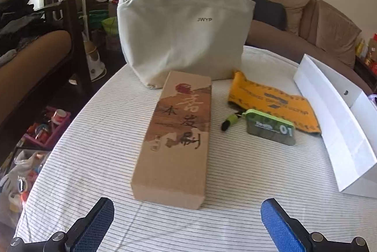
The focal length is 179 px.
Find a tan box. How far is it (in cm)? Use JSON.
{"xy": [172, 138], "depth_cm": 20.6}
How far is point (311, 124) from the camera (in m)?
0.328
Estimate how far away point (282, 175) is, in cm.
25.1
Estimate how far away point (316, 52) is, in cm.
91.7
